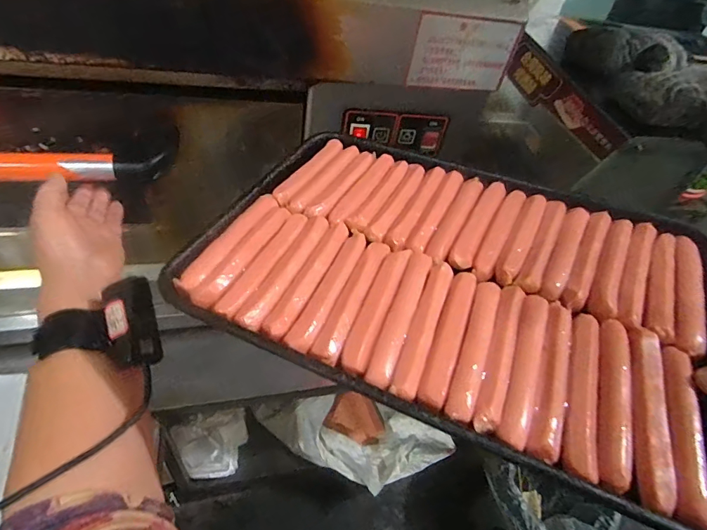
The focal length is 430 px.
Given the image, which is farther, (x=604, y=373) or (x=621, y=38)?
(x=621, y=38)

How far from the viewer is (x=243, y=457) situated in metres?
1.221

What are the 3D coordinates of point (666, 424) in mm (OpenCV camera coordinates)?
(198, 101, 259)

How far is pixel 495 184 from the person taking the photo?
41.5 centimetres

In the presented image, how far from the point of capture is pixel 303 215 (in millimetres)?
378

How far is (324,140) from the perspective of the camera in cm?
45.9

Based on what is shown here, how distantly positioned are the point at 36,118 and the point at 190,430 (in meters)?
0.822

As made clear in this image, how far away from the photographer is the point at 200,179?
600 millimetres

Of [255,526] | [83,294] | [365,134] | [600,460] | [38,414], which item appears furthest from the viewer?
[255,526]

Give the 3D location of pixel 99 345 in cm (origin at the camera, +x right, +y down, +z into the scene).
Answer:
(-20.1, 6.4, 34.9)

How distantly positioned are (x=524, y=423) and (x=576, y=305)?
0.369 ft

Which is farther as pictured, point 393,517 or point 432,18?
point 393,517

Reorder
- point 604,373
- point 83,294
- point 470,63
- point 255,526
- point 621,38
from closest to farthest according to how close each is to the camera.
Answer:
point 604,373 → point 83,294 → point 470,63 → point 621,38 → point 255,526

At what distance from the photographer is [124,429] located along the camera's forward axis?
31.6 centimetres

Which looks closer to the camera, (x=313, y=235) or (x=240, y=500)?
(x=313, y=235)

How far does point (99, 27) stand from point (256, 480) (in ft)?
3.962

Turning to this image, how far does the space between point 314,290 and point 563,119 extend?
64.1 centimetres

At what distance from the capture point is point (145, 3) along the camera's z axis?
40.9 cm

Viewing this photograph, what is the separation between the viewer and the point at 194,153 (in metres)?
0.571

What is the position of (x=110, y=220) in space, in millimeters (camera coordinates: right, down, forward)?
(-262, -48, 476)

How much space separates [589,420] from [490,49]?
0.432 meters

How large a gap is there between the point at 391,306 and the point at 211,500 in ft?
3.878

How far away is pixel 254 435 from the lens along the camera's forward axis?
123.9cm
